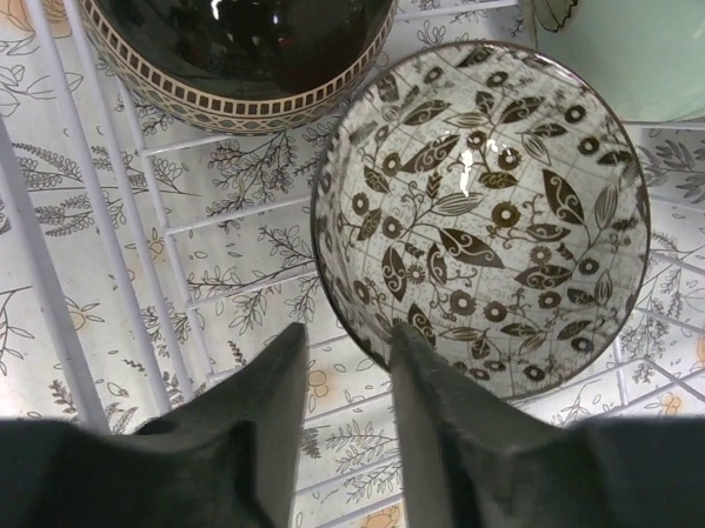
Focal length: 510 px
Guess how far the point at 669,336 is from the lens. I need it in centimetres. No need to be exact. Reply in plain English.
Maybe 30 centimetres.
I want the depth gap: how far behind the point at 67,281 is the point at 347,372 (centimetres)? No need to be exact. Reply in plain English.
Roughly 4 centimetres farther from the camera.
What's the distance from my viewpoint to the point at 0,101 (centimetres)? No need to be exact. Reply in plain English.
I'd estimate 19 centimetres.
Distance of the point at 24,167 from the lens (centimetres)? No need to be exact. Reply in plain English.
Somewhere near 19 centimetres.
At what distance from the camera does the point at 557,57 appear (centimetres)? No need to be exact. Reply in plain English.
20 centimetres or so.
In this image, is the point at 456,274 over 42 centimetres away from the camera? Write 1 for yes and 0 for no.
0
